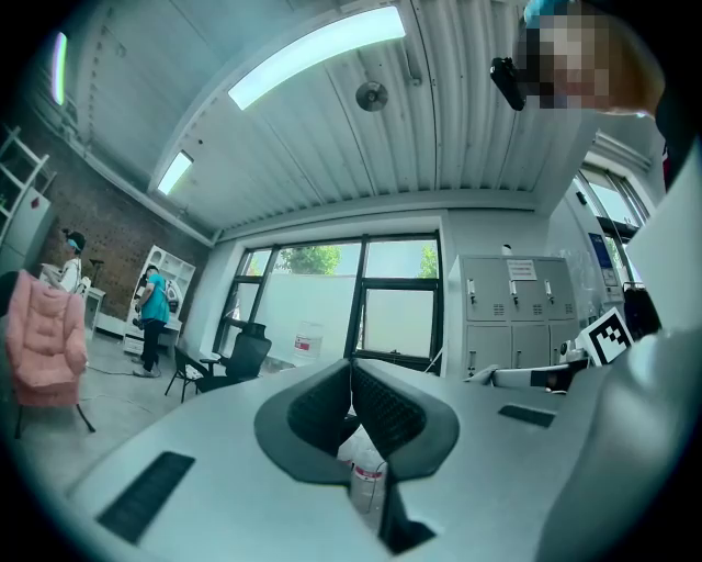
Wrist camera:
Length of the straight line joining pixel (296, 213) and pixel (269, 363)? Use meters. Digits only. 2.528
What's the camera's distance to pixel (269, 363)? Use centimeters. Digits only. 234.4
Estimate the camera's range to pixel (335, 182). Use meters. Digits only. 2.043
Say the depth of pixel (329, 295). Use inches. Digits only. 93.7
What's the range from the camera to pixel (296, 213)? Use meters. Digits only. 2.623
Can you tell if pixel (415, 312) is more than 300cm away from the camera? no
